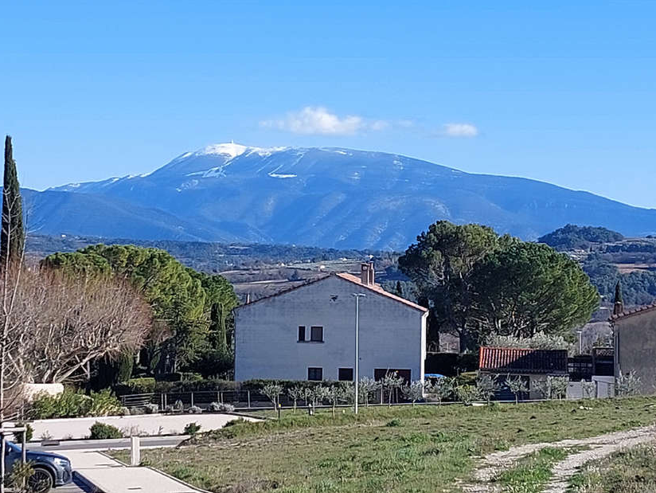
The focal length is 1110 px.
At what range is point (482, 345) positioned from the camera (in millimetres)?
73222

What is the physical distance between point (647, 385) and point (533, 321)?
16527 mm

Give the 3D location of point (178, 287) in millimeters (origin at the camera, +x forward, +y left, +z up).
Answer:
(70408, 9512, -2589)

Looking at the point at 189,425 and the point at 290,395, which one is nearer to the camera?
the point at 189,425

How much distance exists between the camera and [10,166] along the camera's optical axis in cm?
5479

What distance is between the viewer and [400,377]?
6255cm

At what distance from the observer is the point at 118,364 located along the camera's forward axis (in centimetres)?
6085

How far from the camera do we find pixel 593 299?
244 feet

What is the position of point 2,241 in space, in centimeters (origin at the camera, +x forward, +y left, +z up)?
(5079, 1495, 22)

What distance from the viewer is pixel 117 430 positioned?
42.8m

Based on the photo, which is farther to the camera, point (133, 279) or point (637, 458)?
point (133, 279)

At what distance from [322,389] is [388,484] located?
37.8 m

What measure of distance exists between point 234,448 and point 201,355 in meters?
37.1

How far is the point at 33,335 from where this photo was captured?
5073 cm

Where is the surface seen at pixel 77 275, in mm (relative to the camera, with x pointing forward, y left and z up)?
(60408, 13690, -1612)

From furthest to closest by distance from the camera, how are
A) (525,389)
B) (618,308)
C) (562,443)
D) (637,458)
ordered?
(618,308) > (525,389) > (562,443) > (637,458)

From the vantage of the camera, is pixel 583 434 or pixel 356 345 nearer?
pixel 583 434

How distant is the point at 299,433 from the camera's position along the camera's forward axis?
38.1 m

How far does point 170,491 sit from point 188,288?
50394 millimetres

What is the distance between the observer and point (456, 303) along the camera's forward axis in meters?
77.6

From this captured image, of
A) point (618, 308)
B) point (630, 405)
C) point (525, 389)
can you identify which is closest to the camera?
point (630, 405)

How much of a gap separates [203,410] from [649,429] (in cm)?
2886

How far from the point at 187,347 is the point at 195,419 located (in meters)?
22.4
